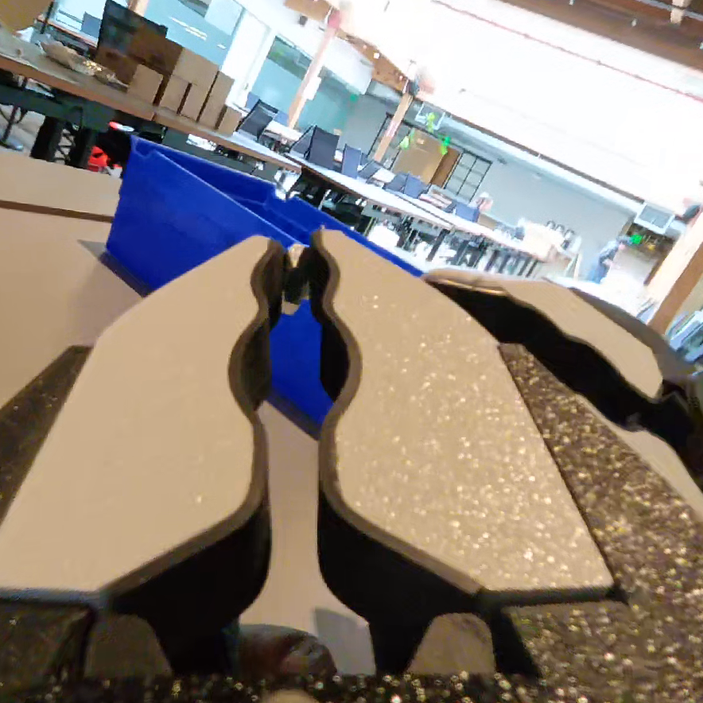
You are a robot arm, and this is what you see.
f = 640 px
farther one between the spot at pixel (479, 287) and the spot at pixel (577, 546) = The spot at pixel (479, 287)
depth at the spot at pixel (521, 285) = 7.1 inches
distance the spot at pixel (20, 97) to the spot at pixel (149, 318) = 84.8 inches
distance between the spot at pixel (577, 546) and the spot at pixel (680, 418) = 6.1 inches
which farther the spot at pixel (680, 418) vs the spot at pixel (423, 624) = The spot at pixel (680, 418)
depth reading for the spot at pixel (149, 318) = 3.9 inches
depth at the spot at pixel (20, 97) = 72.3 inches
